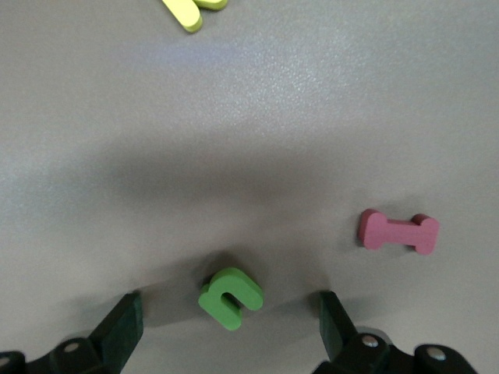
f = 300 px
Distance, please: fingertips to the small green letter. Distance from the claw tips to the small green letter is estimated at 1.4 inches.
